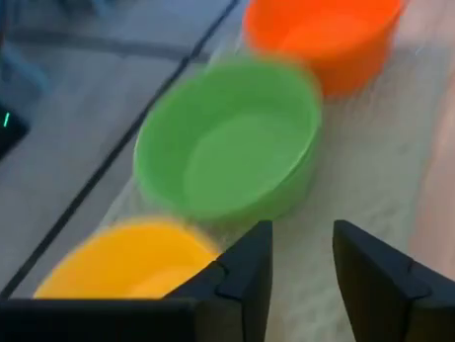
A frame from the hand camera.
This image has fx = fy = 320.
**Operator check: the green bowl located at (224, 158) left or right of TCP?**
Left, judging by the image.

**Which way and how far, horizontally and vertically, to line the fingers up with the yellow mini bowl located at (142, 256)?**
Move 84 mm left and 44 mm down.

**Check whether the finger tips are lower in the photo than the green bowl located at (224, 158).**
Yes.

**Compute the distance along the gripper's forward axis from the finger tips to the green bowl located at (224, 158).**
Looks like 124 mm.

